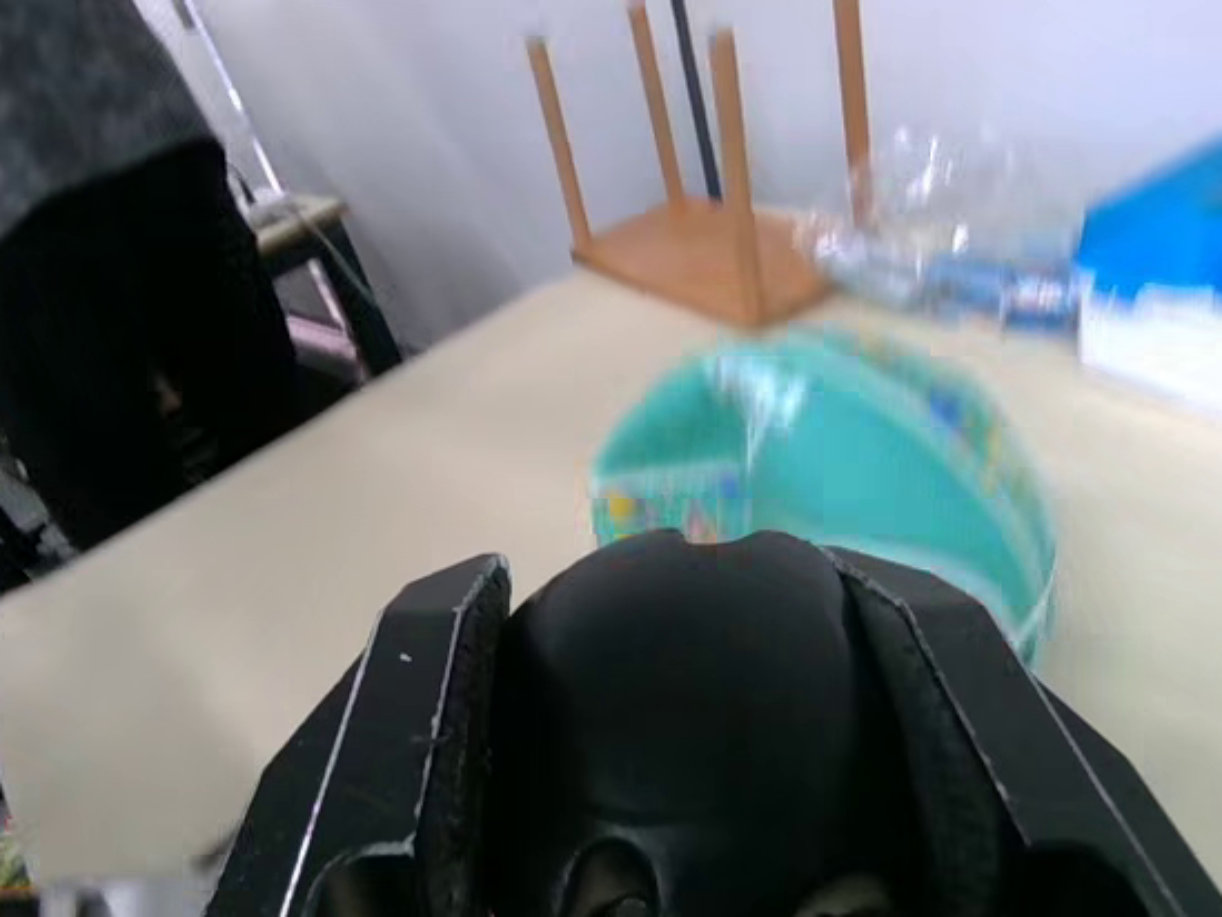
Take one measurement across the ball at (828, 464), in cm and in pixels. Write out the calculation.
Actual size ~ 15.9 cm
Edge pixels: (632, 409), (1052, 528)
Apparent size = sqrt((1052 - 632)**2 + (528 - 409)**2) = 437 px
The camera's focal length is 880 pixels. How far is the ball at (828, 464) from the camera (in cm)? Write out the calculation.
Distance = focal length * actual size / apparent size = 880 * 15.9 / 437 = 32.0 cm
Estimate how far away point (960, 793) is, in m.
0.062
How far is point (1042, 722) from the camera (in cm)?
6.2
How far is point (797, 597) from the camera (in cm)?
7.9
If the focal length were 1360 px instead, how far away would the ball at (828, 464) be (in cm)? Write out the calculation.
Distance = focal length * actual size / apparent size = 1360 * 15.9 / 437 = 49.5 cm
